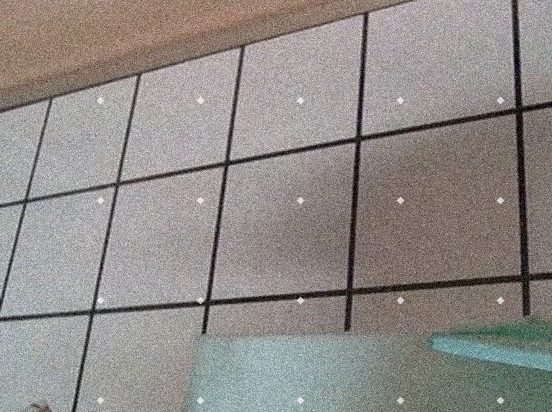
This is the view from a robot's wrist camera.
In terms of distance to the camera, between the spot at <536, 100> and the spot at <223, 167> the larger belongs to the spot at <223, 167>.
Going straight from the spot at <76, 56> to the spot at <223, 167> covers 8.6 inches.
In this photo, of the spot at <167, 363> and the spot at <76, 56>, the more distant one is the spot at <76, 56>.
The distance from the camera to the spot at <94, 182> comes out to 20.7 inches.
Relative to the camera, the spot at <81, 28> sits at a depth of 22.4 inches.
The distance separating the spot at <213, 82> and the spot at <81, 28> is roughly 5.6 inches.
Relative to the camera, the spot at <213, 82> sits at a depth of 19.6 inches.
